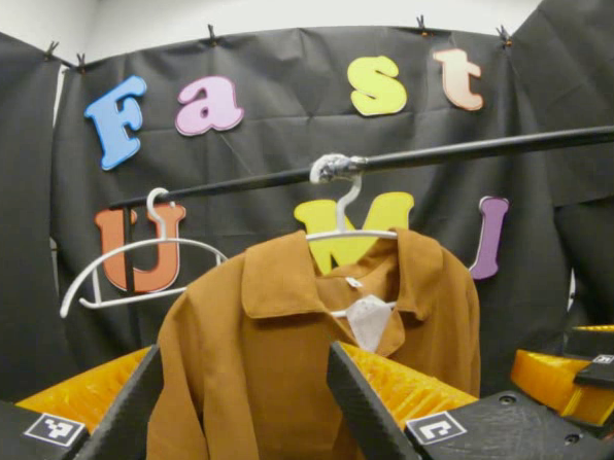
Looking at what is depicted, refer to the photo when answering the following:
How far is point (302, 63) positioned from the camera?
2.796 feet

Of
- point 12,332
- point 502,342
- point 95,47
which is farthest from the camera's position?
point 95,47

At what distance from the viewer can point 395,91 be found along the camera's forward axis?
2.644 ft

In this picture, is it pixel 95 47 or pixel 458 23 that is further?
pixel 95 47

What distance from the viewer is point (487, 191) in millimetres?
774

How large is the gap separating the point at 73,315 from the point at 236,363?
84.1 centimetres

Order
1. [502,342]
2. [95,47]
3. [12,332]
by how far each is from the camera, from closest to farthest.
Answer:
[12,332] → [502,342] → [95,47]

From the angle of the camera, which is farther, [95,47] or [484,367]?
[95,47]

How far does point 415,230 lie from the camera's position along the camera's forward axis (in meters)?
0.793

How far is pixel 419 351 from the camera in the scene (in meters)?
0.298

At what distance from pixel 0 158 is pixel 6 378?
0.729 meters

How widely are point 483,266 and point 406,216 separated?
27.9 cm

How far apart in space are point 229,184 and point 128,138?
709 mm

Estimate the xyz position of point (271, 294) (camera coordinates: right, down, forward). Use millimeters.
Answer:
(-29, 63, 271)

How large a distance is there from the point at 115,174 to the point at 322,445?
0.974 meters

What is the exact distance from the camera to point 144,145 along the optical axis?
2.854ft

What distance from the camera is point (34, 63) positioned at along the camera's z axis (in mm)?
720

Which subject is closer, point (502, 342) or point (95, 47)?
point (502, 342)

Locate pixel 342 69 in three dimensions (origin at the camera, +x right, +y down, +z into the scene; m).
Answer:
(0.120, -0.515, 0.831)

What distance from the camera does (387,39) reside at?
0.817 m

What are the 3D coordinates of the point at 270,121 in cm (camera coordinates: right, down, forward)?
(-9.4, -33.8, 85.0)

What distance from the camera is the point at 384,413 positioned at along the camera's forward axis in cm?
9.0

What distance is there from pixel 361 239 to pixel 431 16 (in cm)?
89.8
